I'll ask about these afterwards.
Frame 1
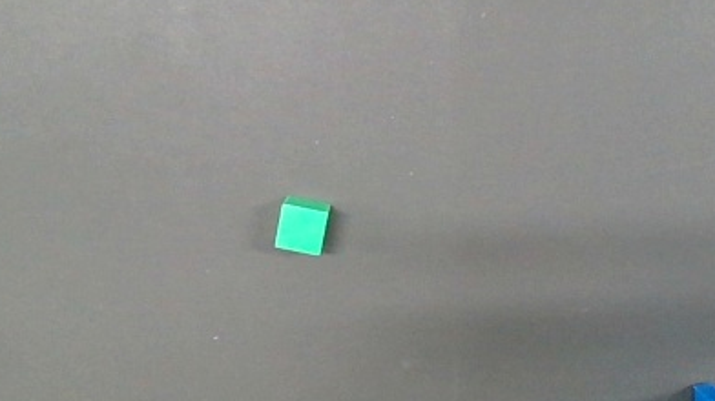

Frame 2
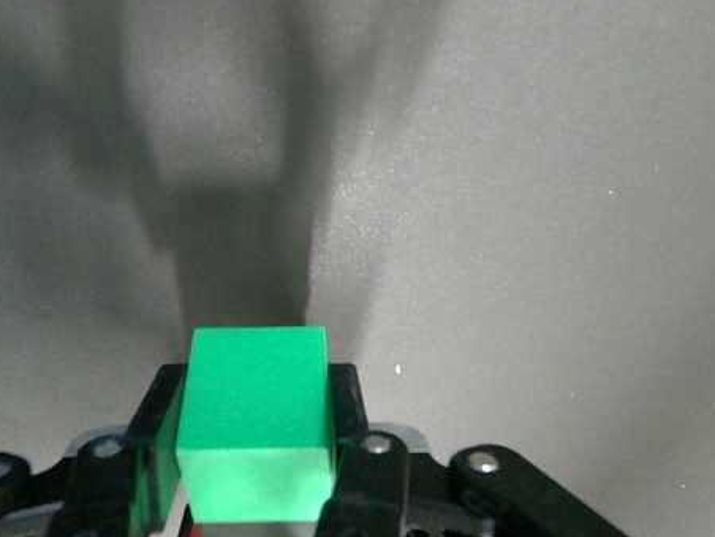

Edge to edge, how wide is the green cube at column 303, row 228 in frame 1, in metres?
Measured across, the green cube at column 303, row 228 in frame 1 comes to 0.040 m.
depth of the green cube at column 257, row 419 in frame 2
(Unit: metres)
From where the picture was taken, the green cube at column 257, row 419 in frame 2 is about 0.135 m away.
